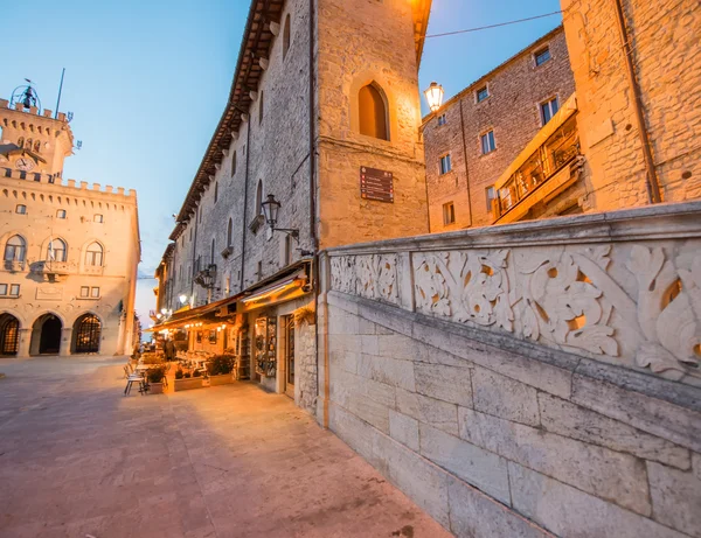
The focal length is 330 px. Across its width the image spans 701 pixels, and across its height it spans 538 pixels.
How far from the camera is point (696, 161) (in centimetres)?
620

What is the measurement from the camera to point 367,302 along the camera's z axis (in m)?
4.79

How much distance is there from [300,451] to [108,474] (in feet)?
8.37

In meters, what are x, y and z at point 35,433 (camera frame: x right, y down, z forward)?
(-5.77, 3.02, 6.08)

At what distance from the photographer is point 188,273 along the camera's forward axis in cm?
2509

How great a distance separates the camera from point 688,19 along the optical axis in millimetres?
6262

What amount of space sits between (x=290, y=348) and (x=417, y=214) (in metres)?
5.10

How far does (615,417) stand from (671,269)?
0.93 metres

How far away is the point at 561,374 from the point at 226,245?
16.4 meters

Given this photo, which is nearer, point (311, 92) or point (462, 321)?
point (462, 321)

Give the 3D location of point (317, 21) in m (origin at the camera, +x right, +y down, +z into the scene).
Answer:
(-0.87, -6.48, 8.67)

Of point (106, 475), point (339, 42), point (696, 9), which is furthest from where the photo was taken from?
point (339, 42)

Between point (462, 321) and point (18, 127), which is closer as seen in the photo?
point (462, 321)

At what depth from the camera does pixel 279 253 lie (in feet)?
32.3

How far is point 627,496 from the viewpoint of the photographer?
1950mm

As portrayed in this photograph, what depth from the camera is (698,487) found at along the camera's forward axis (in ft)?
5.54

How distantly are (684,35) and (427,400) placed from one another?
339 inches

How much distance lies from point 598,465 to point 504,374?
780mm

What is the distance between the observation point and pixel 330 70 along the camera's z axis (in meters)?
8.51

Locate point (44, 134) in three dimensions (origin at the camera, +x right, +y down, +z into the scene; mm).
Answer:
(-34000, -14952, 36906)

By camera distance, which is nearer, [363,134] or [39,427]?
[39,427]

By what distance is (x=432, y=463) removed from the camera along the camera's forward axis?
11.1 feet

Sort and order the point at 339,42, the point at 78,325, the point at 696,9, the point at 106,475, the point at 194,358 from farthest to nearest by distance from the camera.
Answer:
the point at 78,325, the point at 194,358, the point at 339,42, the point at 696,9, the point at 106,475
